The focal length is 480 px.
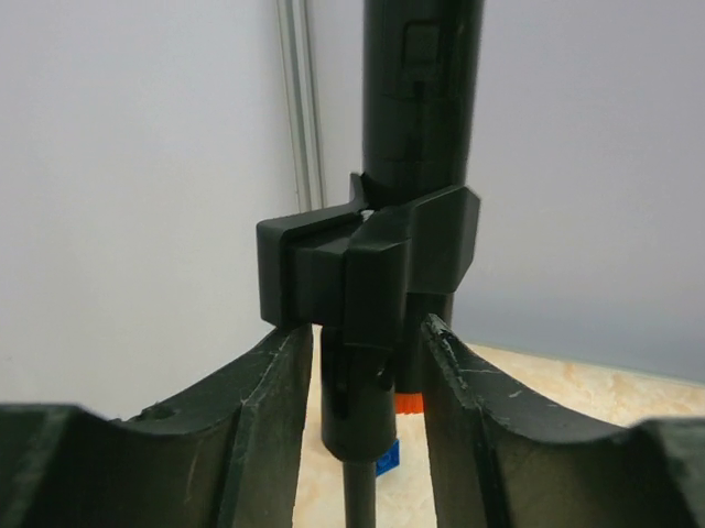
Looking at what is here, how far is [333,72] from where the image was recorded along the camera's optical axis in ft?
1.963

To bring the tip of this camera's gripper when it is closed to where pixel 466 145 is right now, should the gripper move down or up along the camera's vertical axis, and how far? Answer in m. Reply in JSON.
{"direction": "up", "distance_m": 0.055}

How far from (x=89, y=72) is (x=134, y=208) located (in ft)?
0.368

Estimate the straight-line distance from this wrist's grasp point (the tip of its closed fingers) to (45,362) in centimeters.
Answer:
31.8

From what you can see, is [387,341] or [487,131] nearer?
[387,341]

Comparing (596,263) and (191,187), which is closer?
(191,187)

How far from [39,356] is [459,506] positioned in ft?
1.213

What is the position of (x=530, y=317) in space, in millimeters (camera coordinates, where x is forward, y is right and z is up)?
(631, 238, -71)

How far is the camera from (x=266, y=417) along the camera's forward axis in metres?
0.084

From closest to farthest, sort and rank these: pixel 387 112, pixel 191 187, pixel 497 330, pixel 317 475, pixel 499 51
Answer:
pixel 387 112
pixel 317 475
pixel 191 187
pixel 499 51
pixel 497 330

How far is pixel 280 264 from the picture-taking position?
109 millimetres

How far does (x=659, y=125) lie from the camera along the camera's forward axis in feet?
1.576

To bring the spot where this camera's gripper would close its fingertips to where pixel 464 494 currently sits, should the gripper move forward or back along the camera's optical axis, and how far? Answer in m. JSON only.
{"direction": "back", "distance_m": 0.071}

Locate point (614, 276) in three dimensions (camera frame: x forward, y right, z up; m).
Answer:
(0.563, 0.315, -0.015)

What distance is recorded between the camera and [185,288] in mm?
486

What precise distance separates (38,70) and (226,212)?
9.04 inches

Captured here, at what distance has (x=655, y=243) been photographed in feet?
1.734

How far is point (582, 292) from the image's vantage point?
0.587 m

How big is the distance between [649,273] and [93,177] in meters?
0.582

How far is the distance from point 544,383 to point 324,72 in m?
0.459

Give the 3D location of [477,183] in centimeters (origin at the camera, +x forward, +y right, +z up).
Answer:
(58.4, 15.4, 10.0)

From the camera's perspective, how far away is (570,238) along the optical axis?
56.5 centimetres

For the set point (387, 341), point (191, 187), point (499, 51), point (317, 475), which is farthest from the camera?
point (499, 51)

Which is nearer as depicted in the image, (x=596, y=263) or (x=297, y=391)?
(x=297, y=391)

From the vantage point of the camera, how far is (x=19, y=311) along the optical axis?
33.7cm

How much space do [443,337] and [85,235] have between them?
0.349m

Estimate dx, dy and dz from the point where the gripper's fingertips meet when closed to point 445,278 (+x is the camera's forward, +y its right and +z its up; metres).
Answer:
(0.001, 0.027, 0.015)
